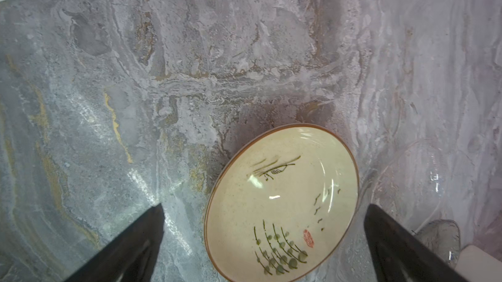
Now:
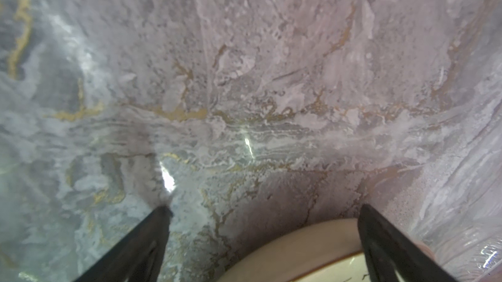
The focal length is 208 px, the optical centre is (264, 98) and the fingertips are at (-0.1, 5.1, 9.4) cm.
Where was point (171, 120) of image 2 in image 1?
[195, 78]
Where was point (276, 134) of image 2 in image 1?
[240, 83]
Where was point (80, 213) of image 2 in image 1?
[159, 128]
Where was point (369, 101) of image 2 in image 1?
[280, 63]
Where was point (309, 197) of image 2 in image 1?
[268, 123]
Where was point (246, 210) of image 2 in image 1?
[235, 131]
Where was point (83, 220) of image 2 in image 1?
[161, 133]
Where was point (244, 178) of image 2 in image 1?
[230, 109]
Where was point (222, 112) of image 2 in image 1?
[214, 73]
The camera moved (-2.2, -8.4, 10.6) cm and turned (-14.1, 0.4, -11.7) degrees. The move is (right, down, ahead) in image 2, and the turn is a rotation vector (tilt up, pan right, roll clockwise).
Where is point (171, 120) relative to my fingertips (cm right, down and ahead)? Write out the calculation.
In image 1: (195, 78)
Lens distortion: small
Without the rotation = (195, 78) rotated by (14.1, -0.4, 11.7) degrees = (200, 9)
Parallax in y = 9 - 120 = -111 px
Pixels from centre = 9 - 98 = -89 px
Depth = (focal length * move down - pixels from centre * move ahead) / parallax = (208 * (-8.4) - (-89) * 10.6) / (-111) = (-1747.2 - (-943.4)) / (-111) = -803.8 / (-111) = 7.2 cm
Right of the camera = (x - centre x) * depth / focal length = (171 - 264) * 7.2 / 208 = -3.2 cm
Down from the camera = (y - centre y) * depth / focal length = (120 - 98) * 7.2 / 208 = 0.8 cm
Offset = (right, down, depth) - fingertips = (-3.2, 0.8, 7.2) - (-0.1, 5.1, 9.4) = (-3.1, -4.3, -2.2) cm
If I closed now, would that point be between the fingertips? no
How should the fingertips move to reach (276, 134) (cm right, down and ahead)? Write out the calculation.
In image 1: (240, 83)
Lens distortion: small
Without the rotation = (240, 83) rotated by (14.1, -0.4, 11.7) degrees = (246, 25)
Parallax in y = 25 - 134 = -109 px
Pixels from centre = 25 - 98 = -73 px
Depth = (focal length * move down - pixels from centre * move ahead) / parallax = (208 * (-8.4) - (-73) * 10.6) / (-109) = (-1747.2 - (-773.8)) / (-109) = -973.4 / (-109) = 8.9 cm
Right of the camera = (x - centre x) * depth / focal length = (276 - 264) * 8.9 / 208 = 0.5 cm
Down from the camera = (y - centre y) * depth / focal length = (134 - 98) * 8.9 / 208 = 1.5 cm
Offset = (right, down, depth) - fingertips = (0.5, 1.5, 8.9) - (-0.1, 5.1, 9.4) = (0.6, -3.6, -0.5) cm
If I closed now, would that point be between the fingertips? no
